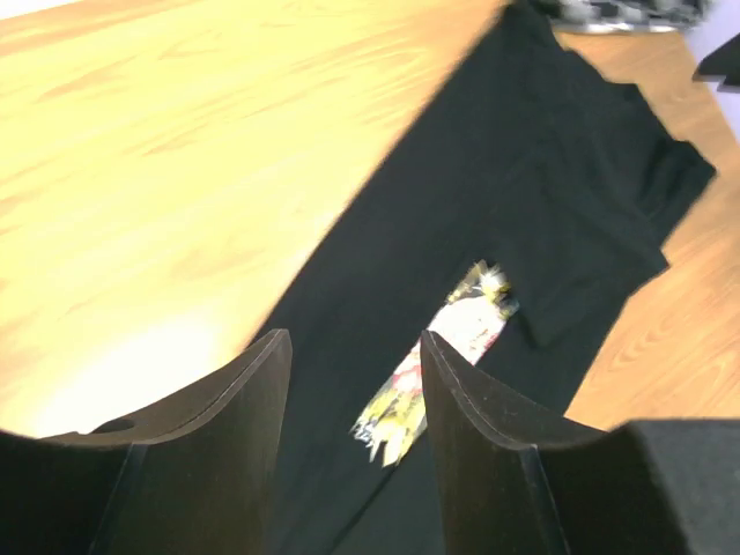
I'm trying to tell which is farther from the camera, the black t-shirt at 544,185 or the point at 427,348.
Looks like the black t-shirt at 544,185.
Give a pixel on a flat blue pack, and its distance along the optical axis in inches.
I don't see any flat blue pack in this image.
Camera distance of the point at 105,19?
About 15 in.
Please report the distance between the lens and the point at 246,481.
4 in.
